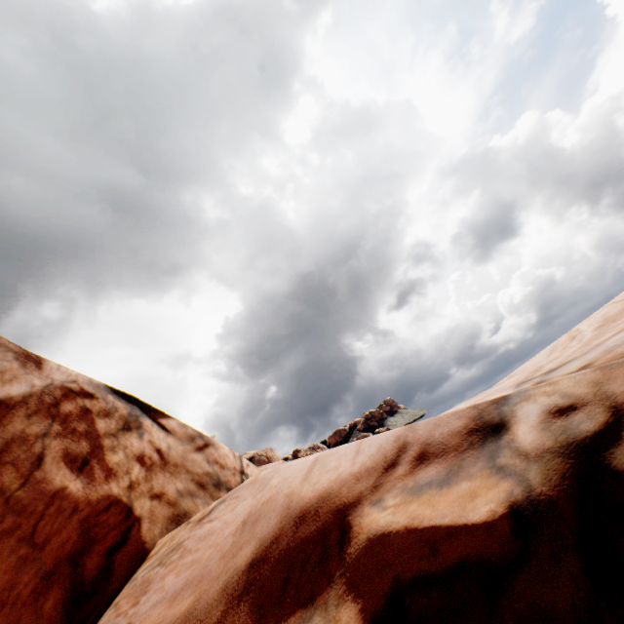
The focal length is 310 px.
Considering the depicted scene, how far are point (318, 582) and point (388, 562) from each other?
27.4 inches

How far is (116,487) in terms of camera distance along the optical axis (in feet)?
18.3

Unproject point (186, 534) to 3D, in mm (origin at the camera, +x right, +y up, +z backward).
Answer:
(-2036, -3621, -5070)

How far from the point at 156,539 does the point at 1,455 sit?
275 centimetres

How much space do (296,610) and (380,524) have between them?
918mm

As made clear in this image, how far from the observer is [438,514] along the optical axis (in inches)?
94.7

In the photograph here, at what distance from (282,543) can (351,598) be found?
1328mm

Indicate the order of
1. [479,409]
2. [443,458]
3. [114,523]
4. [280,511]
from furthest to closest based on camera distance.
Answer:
[114,523] > [280,511] > [479,409] > [443,458]

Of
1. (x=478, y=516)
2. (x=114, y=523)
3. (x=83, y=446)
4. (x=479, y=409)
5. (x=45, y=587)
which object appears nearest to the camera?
(x=478, y=516)

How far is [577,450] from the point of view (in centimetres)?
217

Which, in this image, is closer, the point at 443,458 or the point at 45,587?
the point at 443,458

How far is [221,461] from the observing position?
8336mm

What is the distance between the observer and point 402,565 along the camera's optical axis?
220 centimetres

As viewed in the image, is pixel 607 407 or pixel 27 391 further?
pixel 27 391

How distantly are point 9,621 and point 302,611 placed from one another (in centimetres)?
434

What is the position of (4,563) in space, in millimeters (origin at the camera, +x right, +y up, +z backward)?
(-4106, -3351, -4164)

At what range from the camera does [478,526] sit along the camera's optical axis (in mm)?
2119

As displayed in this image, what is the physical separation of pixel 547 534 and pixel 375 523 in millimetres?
1336

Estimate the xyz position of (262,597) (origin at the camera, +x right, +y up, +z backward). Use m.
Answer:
(-0.45, -2.61, -2.86)

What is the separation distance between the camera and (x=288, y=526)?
3.54 m

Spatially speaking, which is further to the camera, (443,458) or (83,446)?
(83,446)

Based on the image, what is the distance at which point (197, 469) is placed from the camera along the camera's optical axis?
739 centimetres

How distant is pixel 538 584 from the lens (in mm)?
1638
